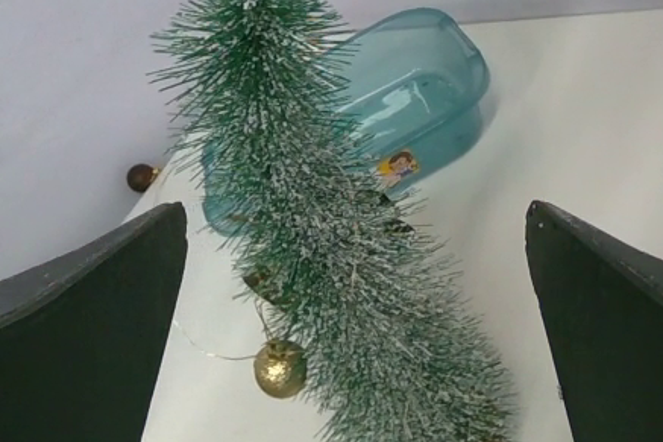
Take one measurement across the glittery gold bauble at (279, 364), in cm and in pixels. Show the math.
True size: about 3.7 cm
Endpoints: (279, 340), (279, 397)
Size in pixels = 397 - 340 = 57 px
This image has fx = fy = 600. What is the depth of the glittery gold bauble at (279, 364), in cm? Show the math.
Depth = focal length * true size / size in pixels = 600 * 3.7 / 57 = 38.9 cm
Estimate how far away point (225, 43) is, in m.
0.21
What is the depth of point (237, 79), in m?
0.22
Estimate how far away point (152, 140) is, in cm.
99.6
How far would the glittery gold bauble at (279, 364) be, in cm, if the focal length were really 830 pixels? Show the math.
Depth = focal length * true size / size in pixels = 830 * 3.7 / 57 = 53.9 cm
